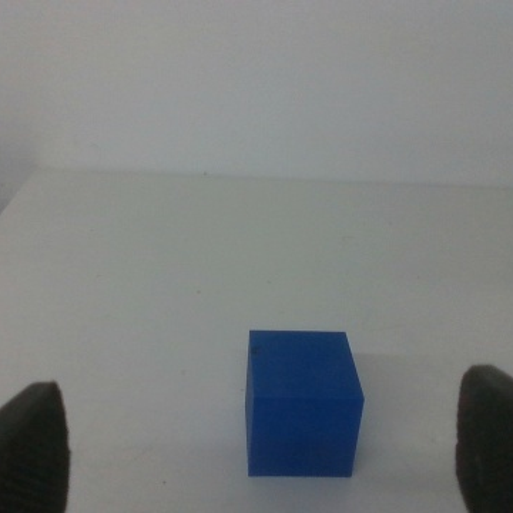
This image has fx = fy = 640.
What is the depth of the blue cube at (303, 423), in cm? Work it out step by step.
Actual size ~ 6.8 cm
Opposite edges: (303, 474), (305, 332)
Size in the image = sqrt((305 - 303)**2 + (474 - 332)**2) = 142 px
Distance from the camera = focal length * actual size / size in the image = 640 * 6.8 / 142 = 30.6 cm
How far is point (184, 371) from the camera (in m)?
0.383
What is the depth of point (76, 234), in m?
0.531
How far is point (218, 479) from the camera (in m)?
0.312
